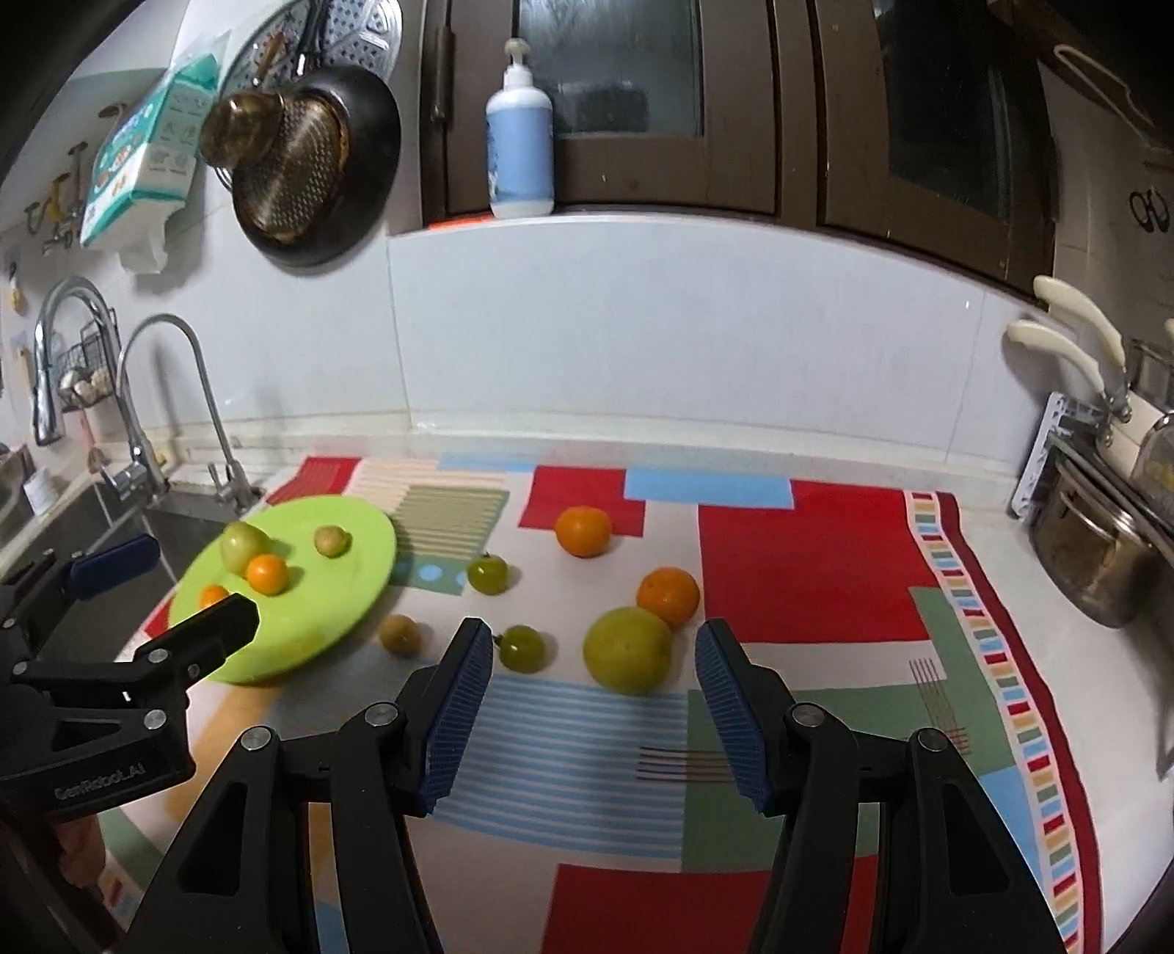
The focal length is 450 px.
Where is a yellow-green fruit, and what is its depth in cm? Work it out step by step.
Pixel: (629, 641)
Edge pixels: (582, 650), (671, 650)
Span in the image = 671 - 582 = 89 px
Physical span ≈ 4.7 cm
Depth = focal length × physical span / span in the image = 450 × 4.7 / 89 = 23.8 cm
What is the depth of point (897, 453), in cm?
39.1
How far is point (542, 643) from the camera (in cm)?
25.4
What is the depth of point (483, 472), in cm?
43.1
